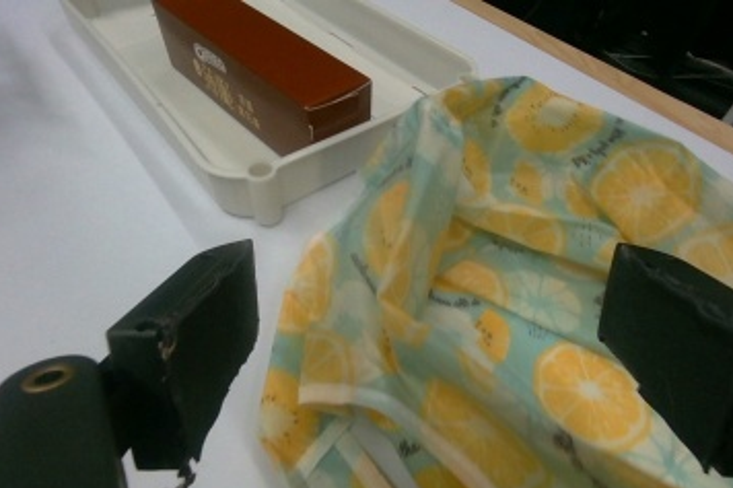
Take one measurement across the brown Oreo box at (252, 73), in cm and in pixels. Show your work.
True span ≈ 6.5 cm
Opposite edges: (229, 111), (281, 27)
Span in the image = sqrt((281 - 229)^2 + (111 - 27)^2) = 99 px
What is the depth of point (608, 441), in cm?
19.5
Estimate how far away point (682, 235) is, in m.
0.20
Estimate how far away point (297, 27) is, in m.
0.42
